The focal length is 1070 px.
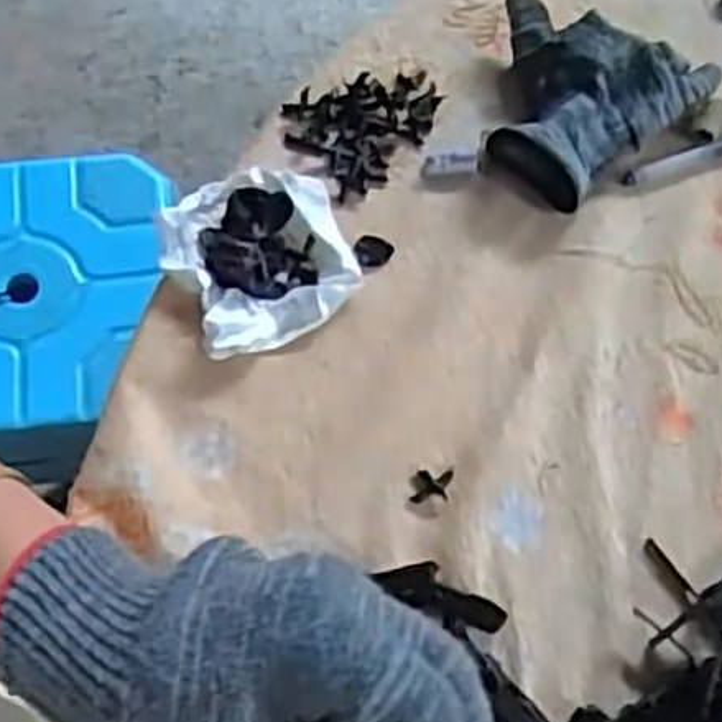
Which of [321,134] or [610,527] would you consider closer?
[610,527]

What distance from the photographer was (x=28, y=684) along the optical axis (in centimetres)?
29.9

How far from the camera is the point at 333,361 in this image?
1.916 feet

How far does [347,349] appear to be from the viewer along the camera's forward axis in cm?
58.7

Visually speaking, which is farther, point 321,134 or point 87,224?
point 87,224

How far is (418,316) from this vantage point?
59.6cm

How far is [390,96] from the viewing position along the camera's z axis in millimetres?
656

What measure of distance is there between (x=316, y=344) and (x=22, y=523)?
10.75 inches

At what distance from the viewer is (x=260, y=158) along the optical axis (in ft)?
2.095

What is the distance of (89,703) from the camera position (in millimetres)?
287

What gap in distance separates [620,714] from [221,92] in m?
1.367

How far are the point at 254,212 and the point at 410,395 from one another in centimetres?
14.2

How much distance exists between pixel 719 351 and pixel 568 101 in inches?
6.66

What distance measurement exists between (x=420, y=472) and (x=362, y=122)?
0.225 metres

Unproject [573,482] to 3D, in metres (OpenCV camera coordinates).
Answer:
(0.112, 0.064, 0.565)

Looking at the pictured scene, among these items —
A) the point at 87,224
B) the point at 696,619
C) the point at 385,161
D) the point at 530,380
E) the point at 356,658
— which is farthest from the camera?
the point at 87,224

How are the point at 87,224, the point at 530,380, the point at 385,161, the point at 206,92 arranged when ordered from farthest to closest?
the point at 206,92
the point at 87,224
the point at 385,161
the point at 530,380

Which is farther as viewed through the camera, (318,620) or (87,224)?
(87,224)

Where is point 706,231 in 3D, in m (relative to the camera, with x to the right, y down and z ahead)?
(0.203, -0.077, 0.626)

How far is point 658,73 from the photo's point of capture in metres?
0.615

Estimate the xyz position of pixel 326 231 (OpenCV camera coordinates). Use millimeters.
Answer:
(-20, -75, 610)

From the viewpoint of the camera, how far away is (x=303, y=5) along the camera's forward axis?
1695 millimetres

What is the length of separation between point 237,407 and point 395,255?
12.7 centimetres
